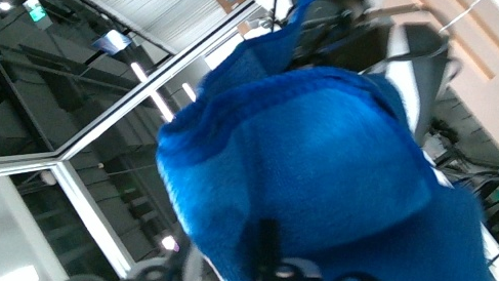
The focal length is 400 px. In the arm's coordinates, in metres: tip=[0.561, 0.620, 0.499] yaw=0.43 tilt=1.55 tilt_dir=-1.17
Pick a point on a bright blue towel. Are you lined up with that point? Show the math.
Bright blue towel: at (310, 149)
Spot straight below the gripper: (403, 119)
Gap right in the picture ≈ -0.016 m
Gap up in the picture ≈ 0.017 m (measured in the arm's xy plane; from this camera angle, the point appears below the landing spot)
Picture right, in the arm's axes = (cos(yaw), sin(yaw)) = (cos(0.43), sin(0.43)) = (0.909, 0.417)
Picture up, in the arm's axes = (-sin(yaw), cos(yaw)) = (-0.417, 0.909)
Move = gap right · picture right + gap up · picture up = -0.016 · (0.909, 0.417) + 0.017 · (-0.417, 0.909) = (-0.022, 0.009) m
Goal = tip + move = (0.561, 0.620) + (-0.022, 0.009) = (0.539, 0.629) m
Length of the move = √((-0.022)² + 0.009²) = 0.024 m
Lined up (within 0.02 m)? 0.024 ≥ 0.02, so no
